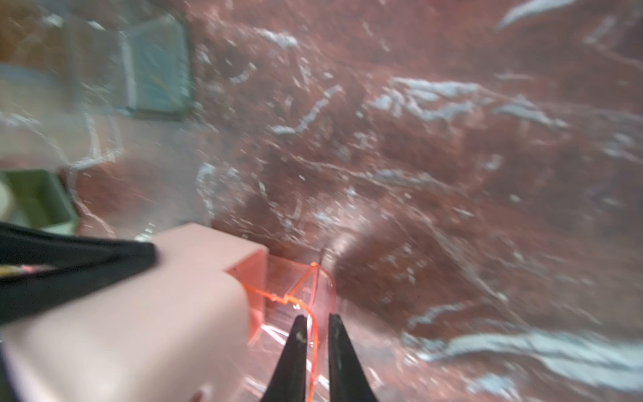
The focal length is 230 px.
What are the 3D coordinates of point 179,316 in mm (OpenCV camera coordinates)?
(-43, 35, 71)

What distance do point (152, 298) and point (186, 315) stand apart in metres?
0.01

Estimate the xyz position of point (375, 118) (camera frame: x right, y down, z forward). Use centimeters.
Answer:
(2.4, -3.0, 9.1)

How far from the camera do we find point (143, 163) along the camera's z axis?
0.506 feet

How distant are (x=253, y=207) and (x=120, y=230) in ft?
0.45

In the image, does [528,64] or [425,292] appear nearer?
[528,64]

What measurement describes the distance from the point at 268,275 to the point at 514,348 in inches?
4.40

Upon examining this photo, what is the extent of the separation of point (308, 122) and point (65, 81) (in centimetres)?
20.9

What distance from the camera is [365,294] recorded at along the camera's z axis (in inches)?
4.20

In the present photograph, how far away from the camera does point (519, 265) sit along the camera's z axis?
81 mm

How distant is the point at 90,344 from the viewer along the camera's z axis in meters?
0.06

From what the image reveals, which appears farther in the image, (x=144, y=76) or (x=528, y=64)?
(x=144, y=76)

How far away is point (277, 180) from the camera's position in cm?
11.5

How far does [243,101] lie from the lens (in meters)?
0.11

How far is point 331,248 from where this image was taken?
0.359ft

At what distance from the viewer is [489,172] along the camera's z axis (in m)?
0.08

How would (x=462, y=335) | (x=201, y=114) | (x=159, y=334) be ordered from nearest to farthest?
(x=159, y=334) → (x=462, y=335) → (x=201, y=114)

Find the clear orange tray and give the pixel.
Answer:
[296, 278]
